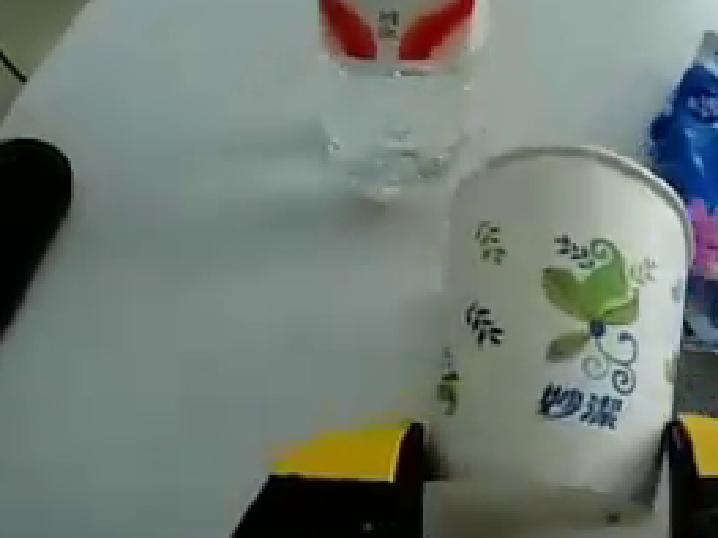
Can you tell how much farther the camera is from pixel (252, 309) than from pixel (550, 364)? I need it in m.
0.084 m
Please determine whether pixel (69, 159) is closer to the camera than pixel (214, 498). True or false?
false
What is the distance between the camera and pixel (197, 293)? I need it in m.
0.193 m
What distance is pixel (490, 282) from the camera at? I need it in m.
0.115 m
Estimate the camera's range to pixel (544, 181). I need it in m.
0.116 m
